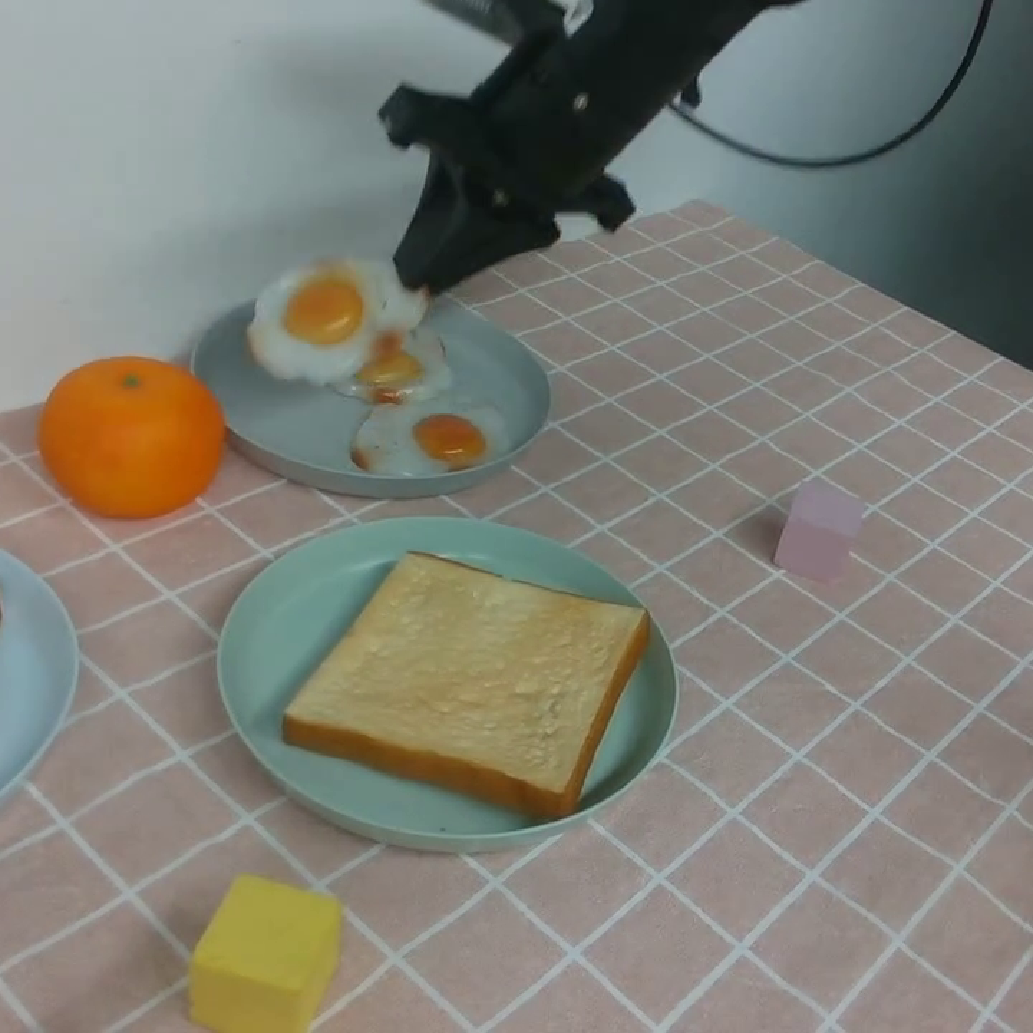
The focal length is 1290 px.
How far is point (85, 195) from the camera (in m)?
0.622
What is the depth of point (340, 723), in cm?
51.0
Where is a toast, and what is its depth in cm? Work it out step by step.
Pixel: (462, 690)
Endpoints: (341, 640), (608, 719)
Size in pixels = √((608 − 341)² + (719 − 640)²) = 278 px
Actual size ≈ 11.7 cm
Depth = focal length × actual size ÷ size in pixels = 1290 × 11.7 ÷ 278 = 54.3 cm
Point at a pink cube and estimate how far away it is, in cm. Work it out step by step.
Pixel: (825, 518)
Endpoints: (806, 576), (835, 489)
Size in pixels = √((835 − 806)² + (576 − 489)²) = 92 px
Actual size ≈ 5.0 cm
Depth = focal length × actual size ÷ size in pixels = 1290 × 5.0 ÷ 92 = 70.1 cm
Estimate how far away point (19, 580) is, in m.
0.545
